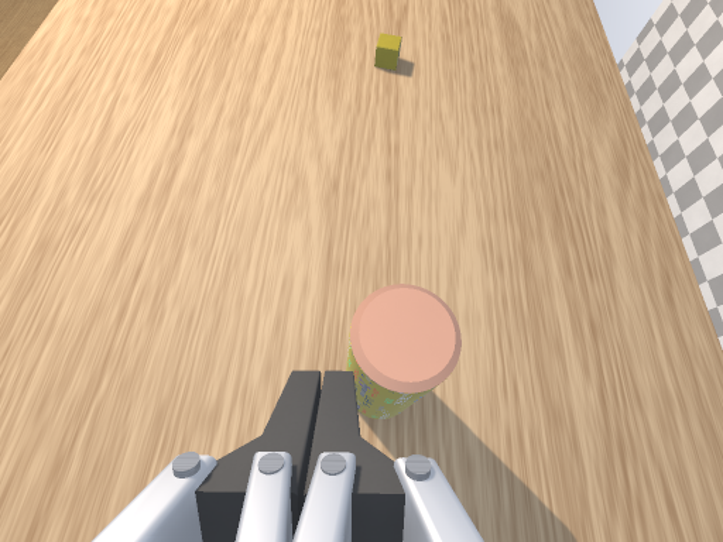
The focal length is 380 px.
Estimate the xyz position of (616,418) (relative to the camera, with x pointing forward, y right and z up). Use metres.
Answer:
(0.294, 0.198, -0.115)

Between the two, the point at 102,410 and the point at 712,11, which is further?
the point at 712,11

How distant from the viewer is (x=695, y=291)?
13.71 inches

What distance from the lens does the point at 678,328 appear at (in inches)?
13.02

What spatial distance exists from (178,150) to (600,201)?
1.432 feet

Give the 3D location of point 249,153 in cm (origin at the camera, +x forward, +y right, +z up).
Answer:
(39.1, -11.6, 12.2)

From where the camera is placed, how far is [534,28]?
51.7 centimetres

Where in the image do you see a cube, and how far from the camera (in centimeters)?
(387, 51), 44.1 centimeters

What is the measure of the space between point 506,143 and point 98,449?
461 mm

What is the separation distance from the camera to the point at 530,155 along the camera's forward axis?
1.350 feet

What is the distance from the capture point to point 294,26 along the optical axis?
489 mm

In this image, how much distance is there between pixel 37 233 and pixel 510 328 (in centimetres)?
42.3

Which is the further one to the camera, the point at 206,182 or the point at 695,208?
the point at 695,208

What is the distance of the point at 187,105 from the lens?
416 millimetres

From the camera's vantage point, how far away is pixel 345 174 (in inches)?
15.18

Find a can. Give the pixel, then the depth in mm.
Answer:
(400, 347), 172 mm

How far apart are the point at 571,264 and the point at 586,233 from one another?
4.3cm

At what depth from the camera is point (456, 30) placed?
0.505 m

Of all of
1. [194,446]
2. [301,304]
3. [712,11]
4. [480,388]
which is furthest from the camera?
[712,11]
